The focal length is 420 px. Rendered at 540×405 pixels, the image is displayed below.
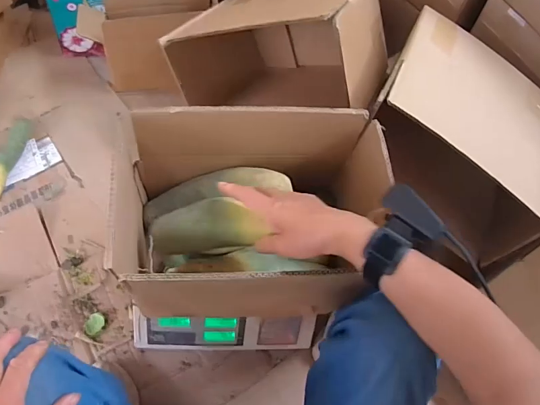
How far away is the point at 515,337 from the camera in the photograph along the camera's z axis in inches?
11.08

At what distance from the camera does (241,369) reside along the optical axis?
74.8cm

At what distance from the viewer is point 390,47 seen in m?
0.826

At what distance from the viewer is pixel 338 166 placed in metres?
0.634

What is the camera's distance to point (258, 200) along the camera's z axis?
45.5 centimetres

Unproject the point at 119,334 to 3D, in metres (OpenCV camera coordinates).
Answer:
(-0.280, 0.257, 0.731)

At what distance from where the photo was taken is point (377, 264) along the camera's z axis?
36.1 centimetres

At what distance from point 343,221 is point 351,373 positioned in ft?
0.477

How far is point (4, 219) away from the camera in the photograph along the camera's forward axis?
0.746m

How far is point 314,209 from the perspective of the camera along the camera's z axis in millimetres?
422

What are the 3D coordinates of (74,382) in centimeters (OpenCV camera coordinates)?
(-17.1, 16.7, 32.2)

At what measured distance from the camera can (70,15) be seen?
34.07 inches

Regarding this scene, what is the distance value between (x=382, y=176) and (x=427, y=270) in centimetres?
23.5

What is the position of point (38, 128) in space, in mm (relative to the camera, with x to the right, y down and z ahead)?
(-555, -188, 885)
